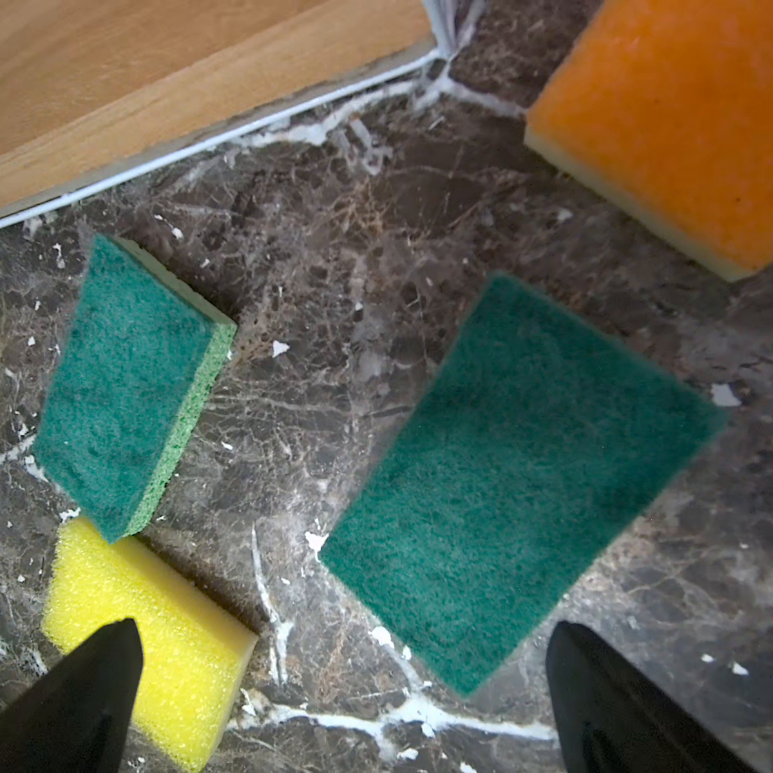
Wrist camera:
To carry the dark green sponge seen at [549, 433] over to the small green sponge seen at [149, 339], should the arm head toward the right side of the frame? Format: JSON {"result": "no"}
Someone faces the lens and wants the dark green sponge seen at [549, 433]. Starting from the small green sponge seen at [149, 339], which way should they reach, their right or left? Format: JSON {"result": "left"}
